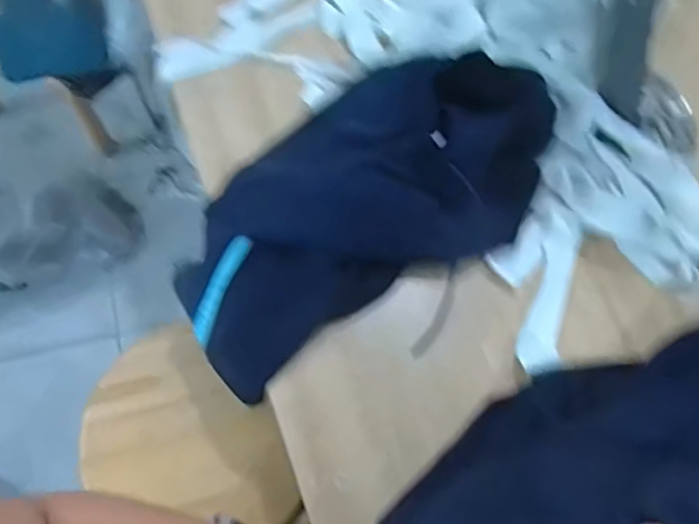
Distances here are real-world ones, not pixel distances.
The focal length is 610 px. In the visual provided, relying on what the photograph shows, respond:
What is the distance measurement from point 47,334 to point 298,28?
105.1 cm

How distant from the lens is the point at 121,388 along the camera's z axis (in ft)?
2.45

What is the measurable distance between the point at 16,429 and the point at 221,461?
0.97 m

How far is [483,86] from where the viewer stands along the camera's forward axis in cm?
67.1

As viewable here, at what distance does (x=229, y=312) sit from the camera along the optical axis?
64.8 centimetres

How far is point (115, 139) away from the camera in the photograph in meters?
1.55

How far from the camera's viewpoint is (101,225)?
57.61 inches

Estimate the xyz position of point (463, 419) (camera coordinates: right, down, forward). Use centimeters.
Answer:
(11.1, 15.4, 59.9)

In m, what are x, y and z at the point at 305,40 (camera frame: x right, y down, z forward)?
(-0.054, -0.275, 0.763)

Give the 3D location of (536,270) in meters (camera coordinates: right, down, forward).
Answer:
(0.201, 0.009, 0.657)

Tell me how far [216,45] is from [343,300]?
14.94 inches

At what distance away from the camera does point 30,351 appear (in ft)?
4.74

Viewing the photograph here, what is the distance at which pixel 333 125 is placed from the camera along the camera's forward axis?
69.8 centimetres

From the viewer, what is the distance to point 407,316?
0.64 meters

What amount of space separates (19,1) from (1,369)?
2.814 ft

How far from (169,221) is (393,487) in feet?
3.69

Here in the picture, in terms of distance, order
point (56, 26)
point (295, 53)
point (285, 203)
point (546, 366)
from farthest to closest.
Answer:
point (56, 26), point (295, 53), point (285, 203), point (546, 366)

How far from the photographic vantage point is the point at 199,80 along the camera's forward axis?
0.73 m

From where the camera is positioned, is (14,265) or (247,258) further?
(14,265)

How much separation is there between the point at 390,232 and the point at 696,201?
339 mm

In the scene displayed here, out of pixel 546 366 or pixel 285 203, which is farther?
pixel 285 203

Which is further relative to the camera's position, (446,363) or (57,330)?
(57,330)

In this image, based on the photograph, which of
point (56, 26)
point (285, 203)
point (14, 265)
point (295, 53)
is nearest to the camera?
point (285, 203)
